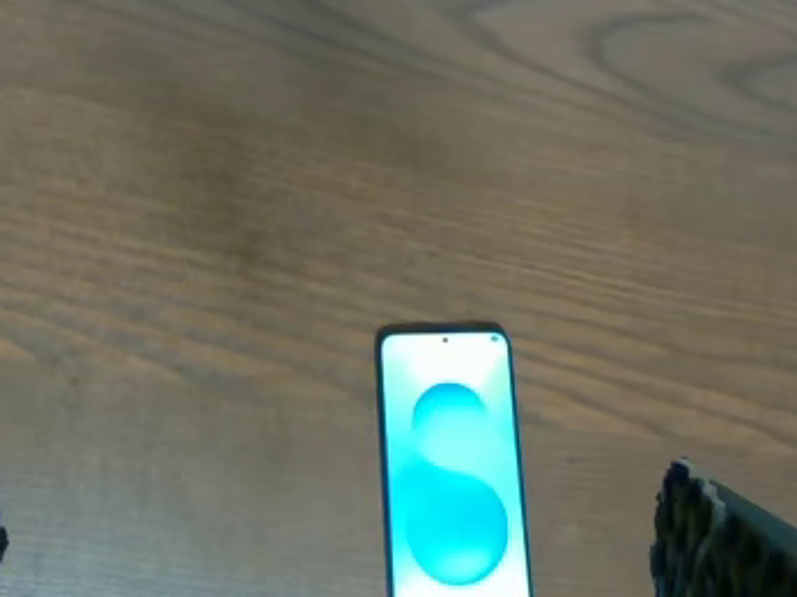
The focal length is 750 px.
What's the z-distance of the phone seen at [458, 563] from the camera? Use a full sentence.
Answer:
Looking through the camera, the phone is about 37.9 cm away.
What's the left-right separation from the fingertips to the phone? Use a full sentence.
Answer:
The sideways correction needed to align the end effector with the phone is 6.3 cm to the right.
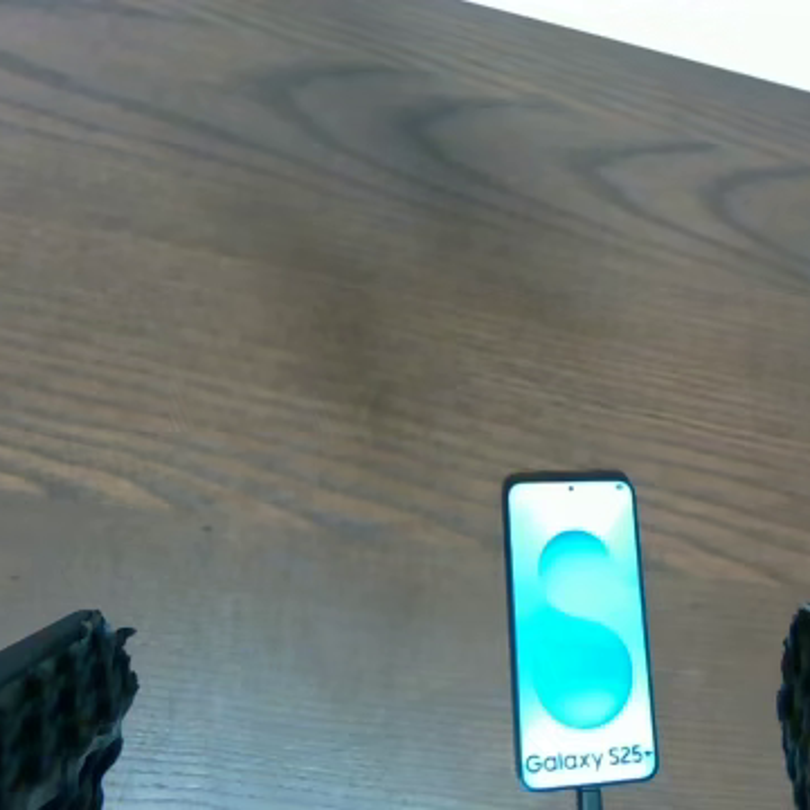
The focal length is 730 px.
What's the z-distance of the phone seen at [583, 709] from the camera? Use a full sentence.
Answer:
Looking through the camera, the phone seen at [583, 709] is about 37.9 cm away.
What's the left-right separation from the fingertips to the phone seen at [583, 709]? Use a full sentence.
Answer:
The sideways correction needed to align the end effector with the phone seen at [583, 709] is 6.3 cm to the right.
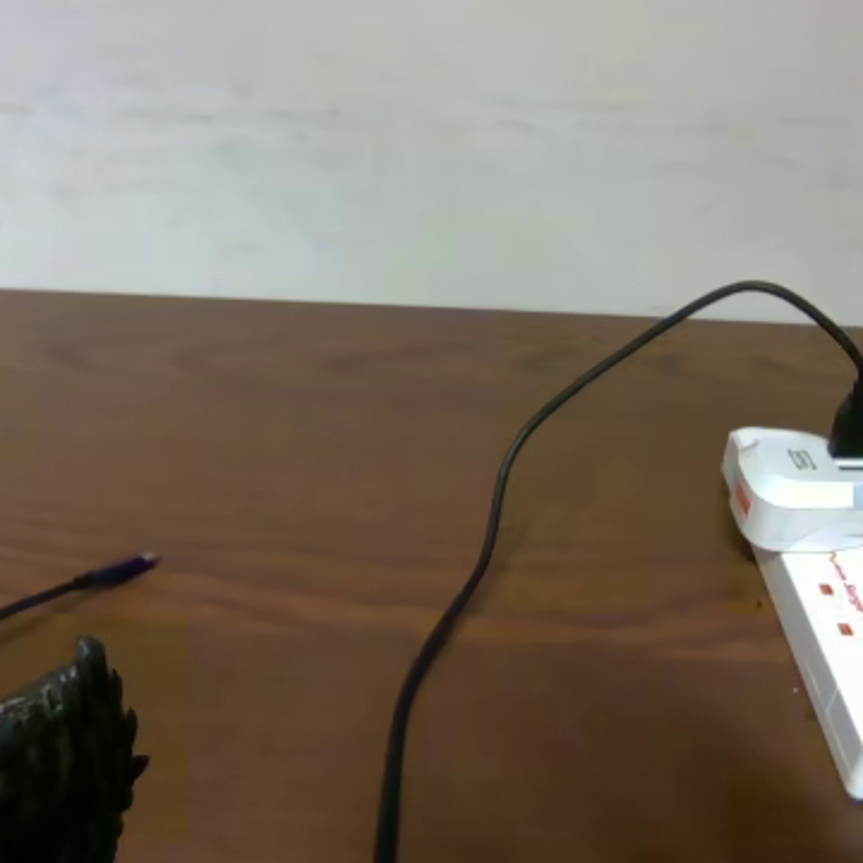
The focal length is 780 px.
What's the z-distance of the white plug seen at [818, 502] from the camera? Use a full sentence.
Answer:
Looking through the camera, the white plug seen at [818, 502] is about 32.3 cm away.
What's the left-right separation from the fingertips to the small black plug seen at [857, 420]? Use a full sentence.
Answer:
The sideways correction needed to align the end effector with the small black plug seen at [857, 420] is 15.7 cm to the right.
